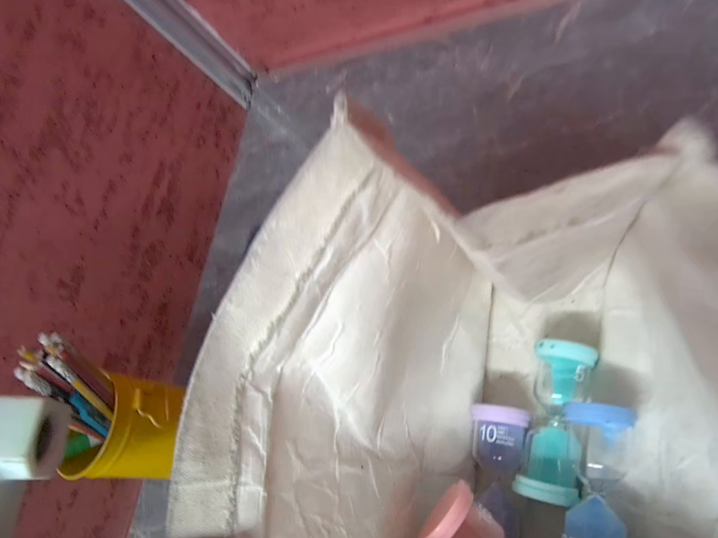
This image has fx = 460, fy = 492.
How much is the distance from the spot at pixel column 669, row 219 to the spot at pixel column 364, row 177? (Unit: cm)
Roughly 11.6 cm.
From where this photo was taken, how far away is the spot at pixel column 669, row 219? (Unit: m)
Roughly 0.145 m.
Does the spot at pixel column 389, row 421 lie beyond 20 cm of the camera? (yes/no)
Yes.
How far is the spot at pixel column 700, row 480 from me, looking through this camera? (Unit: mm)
Roughly 219 mm.
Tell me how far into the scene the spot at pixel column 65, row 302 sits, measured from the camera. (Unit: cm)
Roughly 55.0 cm.
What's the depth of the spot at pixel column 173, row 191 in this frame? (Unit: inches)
Roughly 26.0 in.
